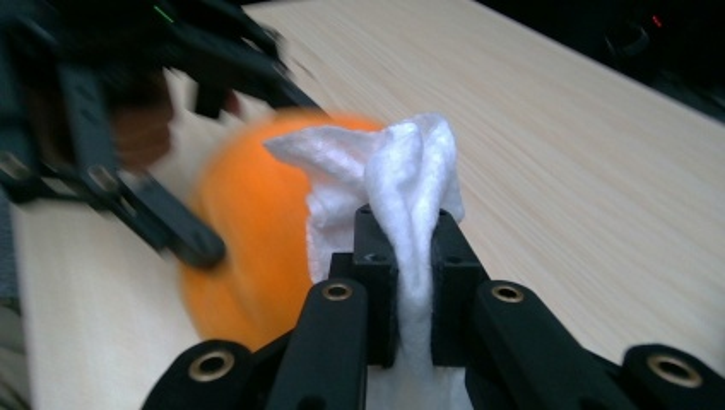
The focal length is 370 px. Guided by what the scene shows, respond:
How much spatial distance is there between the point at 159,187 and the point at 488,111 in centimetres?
32.7

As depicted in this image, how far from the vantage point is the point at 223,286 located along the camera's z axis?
4.21 inches

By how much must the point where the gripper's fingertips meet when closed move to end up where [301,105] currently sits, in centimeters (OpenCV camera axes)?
(-3.7, -5.3, 6.0)

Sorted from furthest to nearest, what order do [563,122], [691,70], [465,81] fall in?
[691,70]
[465,81]
[563,122]

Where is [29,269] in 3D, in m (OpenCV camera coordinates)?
(-0.201, 0.039, 0.224)

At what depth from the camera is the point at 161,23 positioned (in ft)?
0.508

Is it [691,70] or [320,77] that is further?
[691,70]

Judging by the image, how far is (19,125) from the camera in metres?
0.120

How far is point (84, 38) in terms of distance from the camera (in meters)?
0.135

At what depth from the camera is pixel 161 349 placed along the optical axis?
197 mm

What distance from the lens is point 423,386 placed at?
8.0 cm

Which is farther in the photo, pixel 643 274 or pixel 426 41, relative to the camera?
pixel 426 41

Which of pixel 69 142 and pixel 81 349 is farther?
pixel 81 349

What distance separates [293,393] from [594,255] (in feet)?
0.900

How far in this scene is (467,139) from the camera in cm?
34.1

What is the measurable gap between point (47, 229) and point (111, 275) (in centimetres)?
6.5

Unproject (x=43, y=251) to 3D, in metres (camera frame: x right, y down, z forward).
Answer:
(-0.200, 0.030, 0.232)

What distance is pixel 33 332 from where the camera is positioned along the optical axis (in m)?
0.199

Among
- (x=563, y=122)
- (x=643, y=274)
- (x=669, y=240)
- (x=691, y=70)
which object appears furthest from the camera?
(x=691, y=70)

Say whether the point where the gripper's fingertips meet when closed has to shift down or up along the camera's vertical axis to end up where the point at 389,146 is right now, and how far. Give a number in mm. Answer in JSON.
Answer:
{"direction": "up", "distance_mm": 22}

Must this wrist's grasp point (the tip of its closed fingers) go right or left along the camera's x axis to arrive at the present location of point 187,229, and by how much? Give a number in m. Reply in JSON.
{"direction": "left", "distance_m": 0.062}

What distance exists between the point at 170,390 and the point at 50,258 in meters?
0.247

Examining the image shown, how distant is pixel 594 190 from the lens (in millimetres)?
306

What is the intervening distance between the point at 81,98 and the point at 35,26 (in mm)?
30

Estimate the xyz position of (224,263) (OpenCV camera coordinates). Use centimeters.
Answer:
(-4.0, 1.7, 10.8)

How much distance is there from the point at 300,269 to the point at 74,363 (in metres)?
0.169

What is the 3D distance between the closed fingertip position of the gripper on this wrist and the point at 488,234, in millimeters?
174
